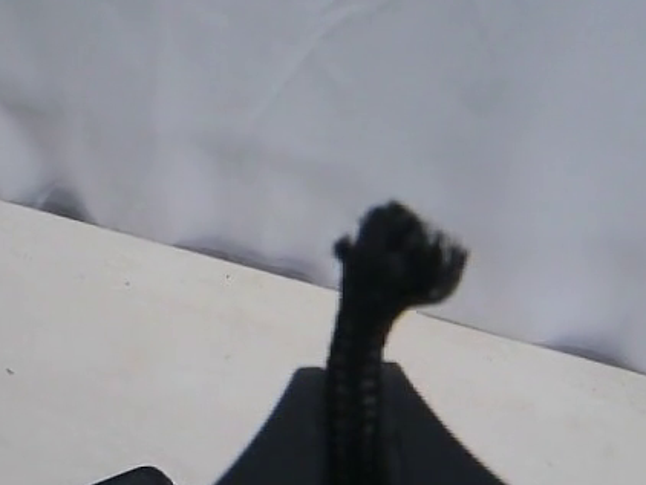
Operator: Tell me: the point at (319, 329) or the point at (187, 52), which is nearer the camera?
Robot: The point at (187, 52)
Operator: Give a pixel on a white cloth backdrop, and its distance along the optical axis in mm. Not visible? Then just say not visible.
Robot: (440, 58), 399mm
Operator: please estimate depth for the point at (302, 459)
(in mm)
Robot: About 85mm
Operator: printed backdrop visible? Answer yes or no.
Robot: No
